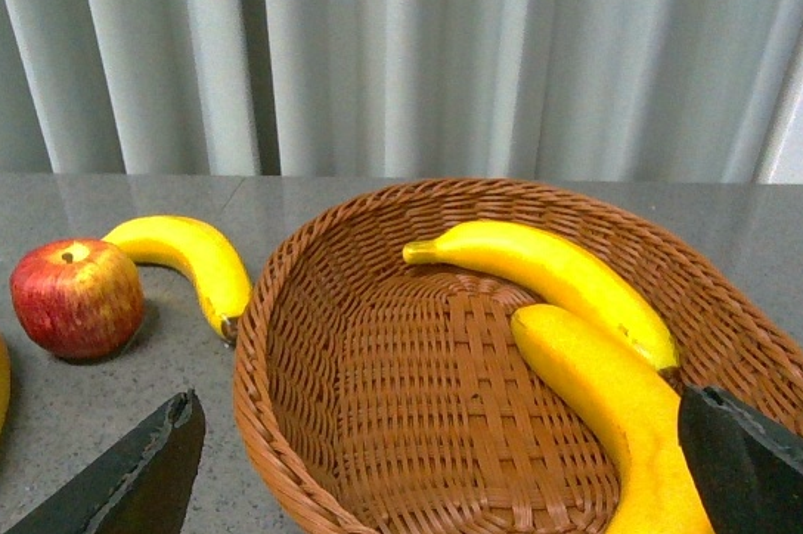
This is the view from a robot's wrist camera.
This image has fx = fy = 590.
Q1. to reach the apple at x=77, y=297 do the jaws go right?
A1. No

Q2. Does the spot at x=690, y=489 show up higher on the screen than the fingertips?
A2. No

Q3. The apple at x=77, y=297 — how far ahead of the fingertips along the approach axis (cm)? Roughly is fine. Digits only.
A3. 20

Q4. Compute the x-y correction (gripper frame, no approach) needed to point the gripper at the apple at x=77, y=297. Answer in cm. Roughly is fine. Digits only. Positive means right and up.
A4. [-18, -11]

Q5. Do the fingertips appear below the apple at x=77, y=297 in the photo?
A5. Yes

